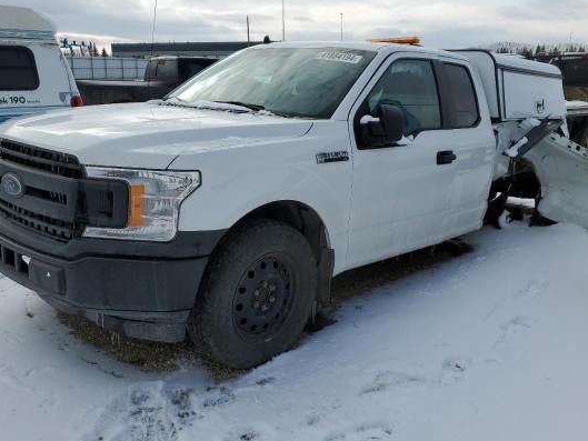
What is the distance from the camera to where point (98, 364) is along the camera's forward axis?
331cm

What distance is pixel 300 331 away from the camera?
3.59 m

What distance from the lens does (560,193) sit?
6.11 meters

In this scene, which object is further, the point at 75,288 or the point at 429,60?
the point at 429,60

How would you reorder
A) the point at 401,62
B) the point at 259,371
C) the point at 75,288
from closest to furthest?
the point at 75,288 < the point at 259,371 < the point at 401,62

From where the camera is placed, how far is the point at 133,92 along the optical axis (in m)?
12.4

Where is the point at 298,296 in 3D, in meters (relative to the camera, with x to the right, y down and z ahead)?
(0.03, 0.45, 3.51)

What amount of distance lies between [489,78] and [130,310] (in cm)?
402

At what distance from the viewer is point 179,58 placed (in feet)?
40.5

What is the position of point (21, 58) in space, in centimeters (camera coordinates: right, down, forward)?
(-346, -206, 735)

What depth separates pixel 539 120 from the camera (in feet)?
19.0

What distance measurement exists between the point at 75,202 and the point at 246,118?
1.18 metres

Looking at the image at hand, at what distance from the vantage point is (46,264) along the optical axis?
2.90 meters

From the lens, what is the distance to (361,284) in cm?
473

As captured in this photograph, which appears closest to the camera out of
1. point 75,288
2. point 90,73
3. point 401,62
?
point 75,288

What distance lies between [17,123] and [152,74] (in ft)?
32.2

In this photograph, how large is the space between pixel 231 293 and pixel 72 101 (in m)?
5.72

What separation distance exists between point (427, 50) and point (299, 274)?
218cm

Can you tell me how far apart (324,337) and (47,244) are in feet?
5.82

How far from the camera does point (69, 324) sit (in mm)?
3760

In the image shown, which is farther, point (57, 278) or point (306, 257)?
point (306, 257)

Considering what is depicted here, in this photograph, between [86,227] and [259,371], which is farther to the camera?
[259,371]

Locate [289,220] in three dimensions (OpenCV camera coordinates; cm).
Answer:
(-3, 0, 356)
